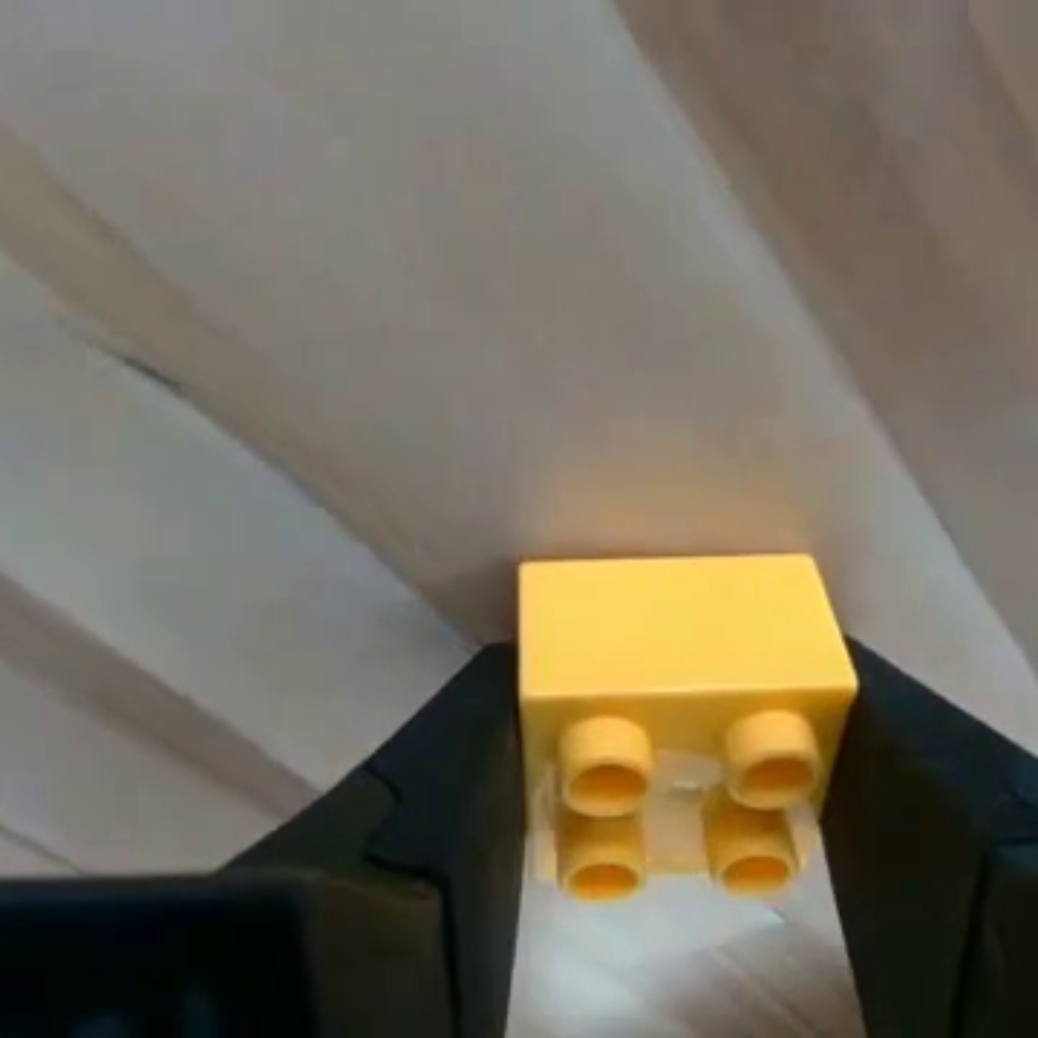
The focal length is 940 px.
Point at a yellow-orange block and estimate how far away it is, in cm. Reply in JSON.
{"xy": [684, 653], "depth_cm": 9.0}
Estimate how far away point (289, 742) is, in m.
0.124
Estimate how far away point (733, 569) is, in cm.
10.0
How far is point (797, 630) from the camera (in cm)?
9.2
